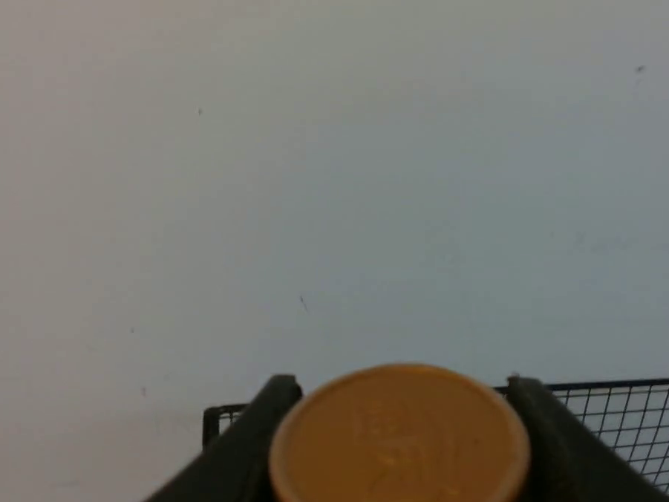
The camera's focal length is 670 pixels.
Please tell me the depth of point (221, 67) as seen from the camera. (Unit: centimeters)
Depth: 35.9 centimeters.
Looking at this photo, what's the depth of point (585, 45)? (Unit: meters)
Roughly 0.378 meters.
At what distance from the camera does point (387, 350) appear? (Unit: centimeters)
Depth: 47.4 centimeters.
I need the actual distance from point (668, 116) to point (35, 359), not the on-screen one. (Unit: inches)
The distance is about 16.6 inches.
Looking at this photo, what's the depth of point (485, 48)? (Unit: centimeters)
Approximately 37.2 centimeters.
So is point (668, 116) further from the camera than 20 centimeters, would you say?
Yes.
